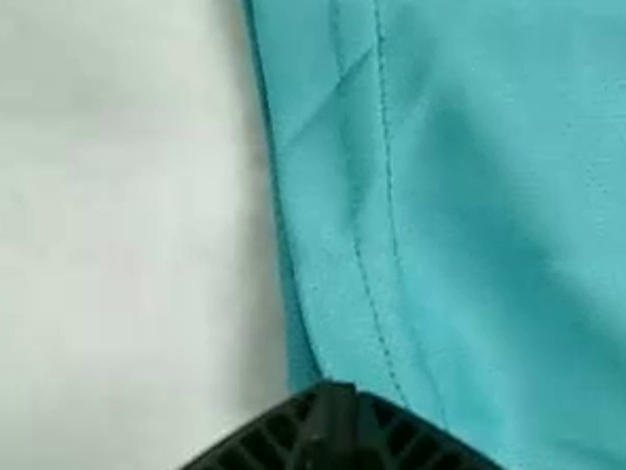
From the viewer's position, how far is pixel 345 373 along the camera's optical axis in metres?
0.18

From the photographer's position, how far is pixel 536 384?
18.1cm

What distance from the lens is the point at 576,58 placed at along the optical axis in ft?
0.54

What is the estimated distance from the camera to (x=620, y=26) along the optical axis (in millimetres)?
163

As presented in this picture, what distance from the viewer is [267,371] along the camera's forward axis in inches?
7.38

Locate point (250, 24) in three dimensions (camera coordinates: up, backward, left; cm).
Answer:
(3.7, -17.0, 1.1)

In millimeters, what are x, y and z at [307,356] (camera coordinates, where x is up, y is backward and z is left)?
(-23, -183, 1)

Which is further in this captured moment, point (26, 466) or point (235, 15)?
point (26, 466)

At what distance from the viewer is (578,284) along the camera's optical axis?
0.571 feet

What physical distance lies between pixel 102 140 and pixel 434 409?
79 mm

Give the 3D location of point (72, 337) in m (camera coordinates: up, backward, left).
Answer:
(-0.020, -0.191, 0.046)

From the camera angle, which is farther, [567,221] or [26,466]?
[26,466]

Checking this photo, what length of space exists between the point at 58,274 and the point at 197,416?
0.04 meters

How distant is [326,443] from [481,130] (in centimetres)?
7.5

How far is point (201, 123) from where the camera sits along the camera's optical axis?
176mm

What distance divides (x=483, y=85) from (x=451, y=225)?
26 millimetres

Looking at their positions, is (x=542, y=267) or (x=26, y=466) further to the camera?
(x=26, y=466)

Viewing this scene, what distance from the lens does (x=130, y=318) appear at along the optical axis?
0.19 metres

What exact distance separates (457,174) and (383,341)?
3.4cm

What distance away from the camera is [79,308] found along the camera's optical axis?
18.9cm

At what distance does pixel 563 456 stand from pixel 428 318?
3.9 centimetres
